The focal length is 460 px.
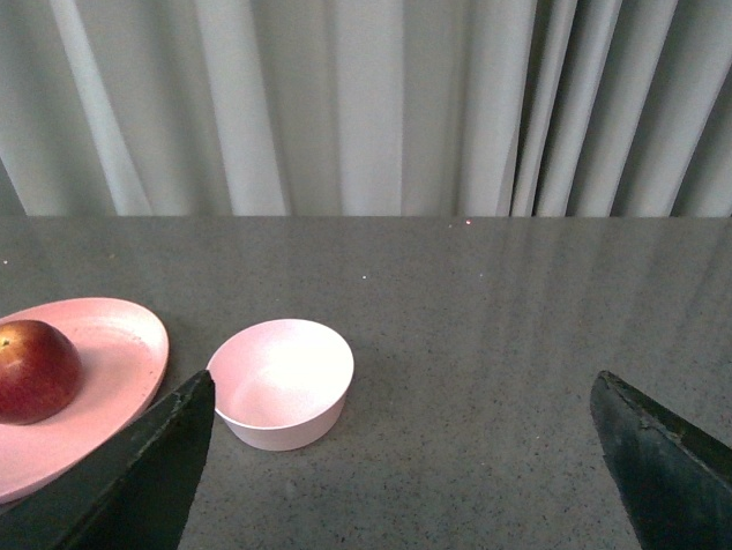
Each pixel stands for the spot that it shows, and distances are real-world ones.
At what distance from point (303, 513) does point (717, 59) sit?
0.690 metres

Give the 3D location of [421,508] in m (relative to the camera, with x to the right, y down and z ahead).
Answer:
(0.040, 0.165, 0.321)

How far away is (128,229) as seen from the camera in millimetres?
705

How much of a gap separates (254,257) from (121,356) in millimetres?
224

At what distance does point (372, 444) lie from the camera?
1.203ft

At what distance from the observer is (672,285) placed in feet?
1.837

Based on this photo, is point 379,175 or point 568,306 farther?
point 379,175

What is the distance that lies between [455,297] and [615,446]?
1.491 feet

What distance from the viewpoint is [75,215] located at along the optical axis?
2.525 ft

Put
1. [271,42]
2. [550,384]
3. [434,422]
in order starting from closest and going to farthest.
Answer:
[434,422] → [550,384] → [271,42]

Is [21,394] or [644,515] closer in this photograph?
[644,515]

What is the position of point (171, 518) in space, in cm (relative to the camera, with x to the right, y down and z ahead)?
(-3.5, 4.4, 8.1)

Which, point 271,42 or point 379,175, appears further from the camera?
point 379,175

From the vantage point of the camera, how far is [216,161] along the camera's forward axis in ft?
2.345

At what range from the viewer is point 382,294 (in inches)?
21.53

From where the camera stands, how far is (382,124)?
0.642 meters

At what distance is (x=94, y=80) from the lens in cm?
61.4

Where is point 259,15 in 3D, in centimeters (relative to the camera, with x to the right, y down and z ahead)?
(-13.7, -33.4, 59.1)

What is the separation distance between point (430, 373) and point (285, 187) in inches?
16.19

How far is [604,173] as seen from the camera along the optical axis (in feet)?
2.184

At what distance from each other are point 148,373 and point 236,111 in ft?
1.274

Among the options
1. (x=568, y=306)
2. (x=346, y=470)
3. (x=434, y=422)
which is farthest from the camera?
(x=568, y=306)

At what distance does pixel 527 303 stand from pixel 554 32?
0.326 meters
